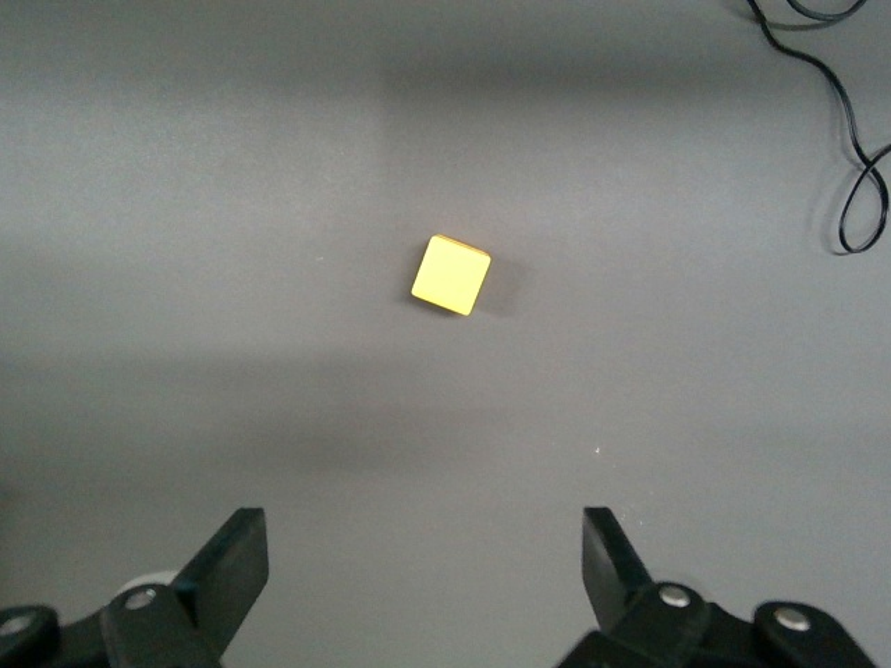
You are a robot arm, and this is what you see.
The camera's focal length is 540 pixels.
Query: Find the true width of the block at 453,270. Reply in plain English.
Result: Best guess: 50 millimetres.
Query: From this vantage point, how far off is the block at 453,270? Reply in plain English.
Result: Its depth is about 427 millimetres.
